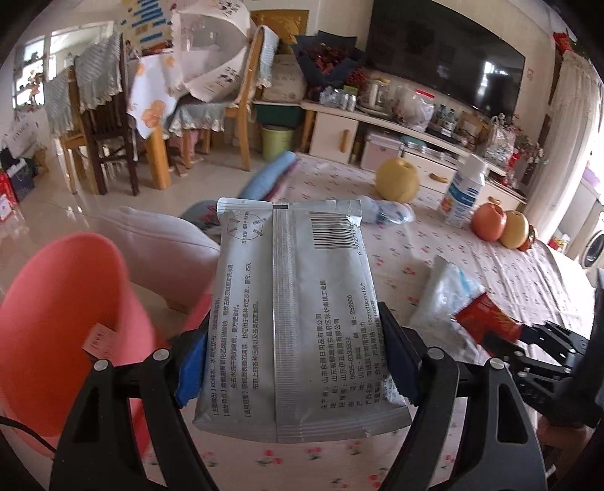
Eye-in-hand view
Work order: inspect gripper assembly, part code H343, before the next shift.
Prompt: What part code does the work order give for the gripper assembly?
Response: The part code is H343.

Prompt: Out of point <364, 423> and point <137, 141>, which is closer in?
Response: point <364, 423>

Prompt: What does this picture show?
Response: A black gripper holds a pale printed packet in a home, with a pink bin on the left, a flower-patterned cloth holding fruit and a white bottle, and a TV and dining chairs behind.

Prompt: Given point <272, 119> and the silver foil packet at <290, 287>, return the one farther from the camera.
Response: point <272, 119>

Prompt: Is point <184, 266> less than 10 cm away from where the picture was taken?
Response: No

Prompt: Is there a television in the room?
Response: Yes, there is a large television in the background.

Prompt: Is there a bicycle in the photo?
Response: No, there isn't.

